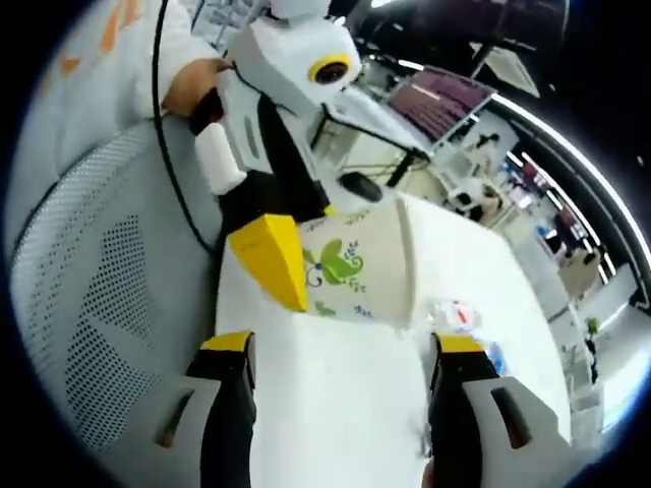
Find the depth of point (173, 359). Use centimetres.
12.9 centimetres
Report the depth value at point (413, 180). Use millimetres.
3161 millimetres
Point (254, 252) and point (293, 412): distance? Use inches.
6.6 inches
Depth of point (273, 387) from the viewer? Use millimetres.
158 millimetres
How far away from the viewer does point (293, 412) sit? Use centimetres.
14.8 centimetres
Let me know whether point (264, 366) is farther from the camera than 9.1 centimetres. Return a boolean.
true
